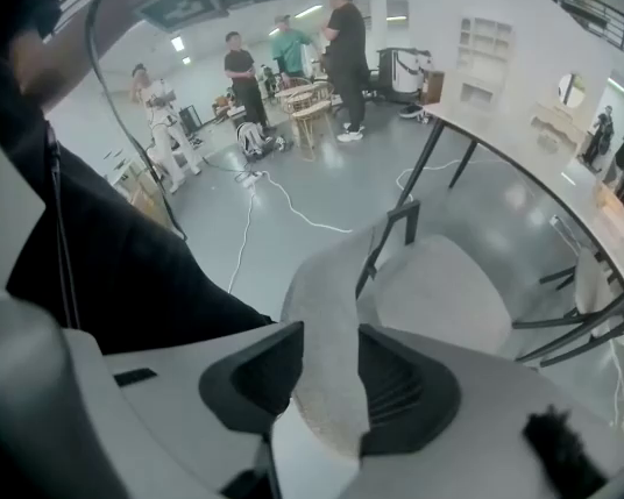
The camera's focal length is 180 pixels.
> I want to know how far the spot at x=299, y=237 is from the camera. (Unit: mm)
Somewhere near 1251 mm.
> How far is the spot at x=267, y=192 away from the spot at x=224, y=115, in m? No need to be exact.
They're about 6.70 m apart.
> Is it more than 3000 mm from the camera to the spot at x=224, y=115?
Yes
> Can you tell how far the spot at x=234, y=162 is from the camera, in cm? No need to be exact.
Its depth is about 221 cm.
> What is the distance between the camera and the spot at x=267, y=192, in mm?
Roughly 1625 mm.
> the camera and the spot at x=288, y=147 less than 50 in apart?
No
